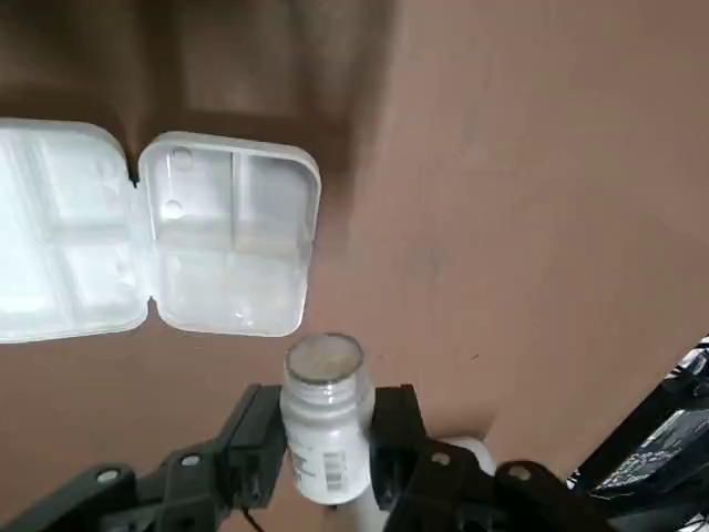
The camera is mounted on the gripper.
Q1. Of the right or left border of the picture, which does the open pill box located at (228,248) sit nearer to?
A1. left

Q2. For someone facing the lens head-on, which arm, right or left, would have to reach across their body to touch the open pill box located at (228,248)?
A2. left

